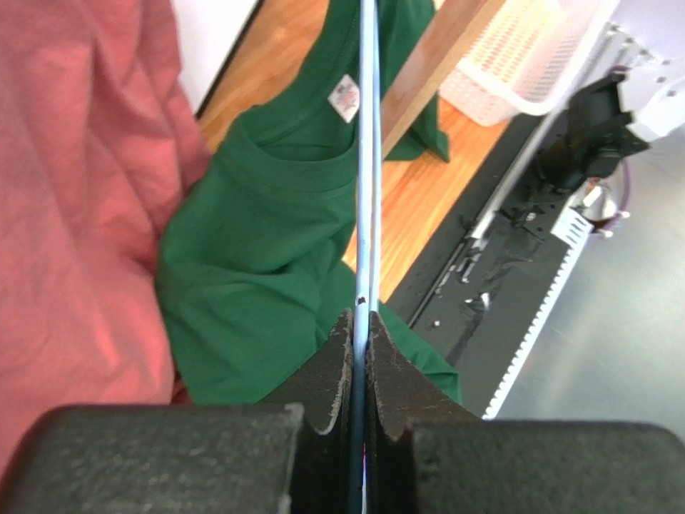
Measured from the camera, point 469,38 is 223 millimeters away.
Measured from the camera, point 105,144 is 327 millimeters away.
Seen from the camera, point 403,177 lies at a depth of 555 millimeters.
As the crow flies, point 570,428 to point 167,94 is 395 millimeters.
